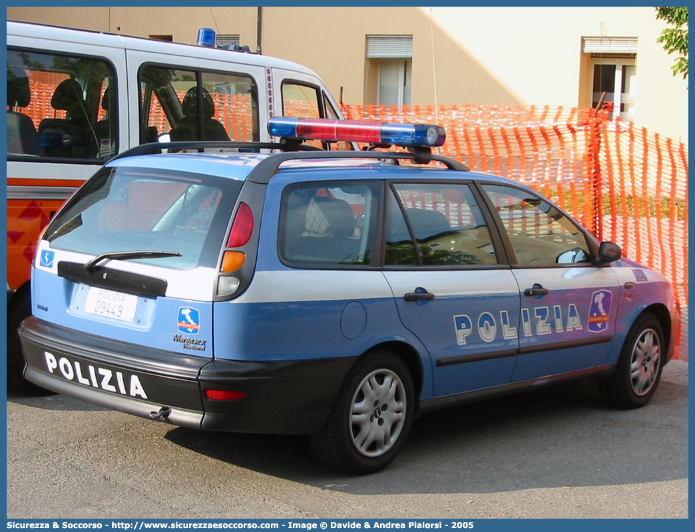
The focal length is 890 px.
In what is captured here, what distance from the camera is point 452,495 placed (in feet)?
14.2

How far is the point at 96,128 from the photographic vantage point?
629cm

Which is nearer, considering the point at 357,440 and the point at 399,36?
the point at 357,440

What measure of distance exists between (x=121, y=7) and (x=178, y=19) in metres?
1.65

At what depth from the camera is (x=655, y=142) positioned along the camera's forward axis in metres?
9.05

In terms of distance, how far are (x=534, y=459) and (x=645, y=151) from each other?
5.17 m

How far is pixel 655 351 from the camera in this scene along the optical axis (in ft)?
20.4

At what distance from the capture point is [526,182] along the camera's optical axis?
977cm

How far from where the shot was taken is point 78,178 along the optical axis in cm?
612

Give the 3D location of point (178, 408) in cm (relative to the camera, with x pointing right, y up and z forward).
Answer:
(-77, -65, 406)

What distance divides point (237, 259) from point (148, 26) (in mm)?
17641

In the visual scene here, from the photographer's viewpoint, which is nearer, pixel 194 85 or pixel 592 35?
pixel 194 85

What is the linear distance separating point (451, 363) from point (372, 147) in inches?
66.3

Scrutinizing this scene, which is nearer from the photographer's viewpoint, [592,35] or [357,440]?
[357,440]

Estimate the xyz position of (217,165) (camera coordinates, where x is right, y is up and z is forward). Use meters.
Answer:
(-0.64, 0.50, 4.42)

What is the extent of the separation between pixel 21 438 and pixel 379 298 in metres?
2.19

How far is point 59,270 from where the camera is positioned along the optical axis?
15.1 feet

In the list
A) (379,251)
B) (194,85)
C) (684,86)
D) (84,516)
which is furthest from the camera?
(684,86)

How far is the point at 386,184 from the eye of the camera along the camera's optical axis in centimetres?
476

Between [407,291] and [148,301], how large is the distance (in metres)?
1.31

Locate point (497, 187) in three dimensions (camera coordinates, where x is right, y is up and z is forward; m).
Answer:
(0.90, 0.48, 5.39)

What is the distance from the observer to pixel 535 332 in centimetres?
525

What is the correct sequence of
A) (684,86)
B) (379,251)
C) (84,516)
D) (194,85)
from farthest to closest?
(684,86) → (194,85) → (379,251) → (84,516)
